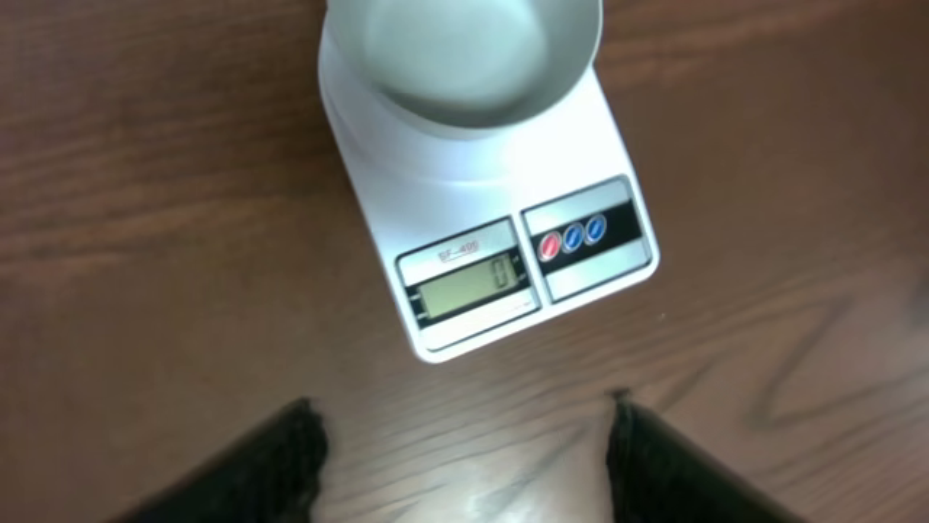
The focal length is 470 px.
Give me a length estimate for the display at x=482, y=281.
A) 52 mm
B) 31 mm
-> A) 52 mm
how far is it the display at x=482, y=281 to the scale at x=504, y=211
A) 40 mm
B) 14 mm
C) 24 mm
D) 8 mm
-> A) 40 mm
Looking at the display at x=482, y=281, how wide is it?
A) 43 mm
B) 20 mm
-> B) 20 mm
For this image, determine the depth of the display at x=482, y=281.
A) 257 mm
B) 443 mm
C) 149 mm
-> A) 257 mm
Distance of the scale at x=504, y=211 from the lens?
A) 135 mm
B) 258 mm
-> B) 258 mm
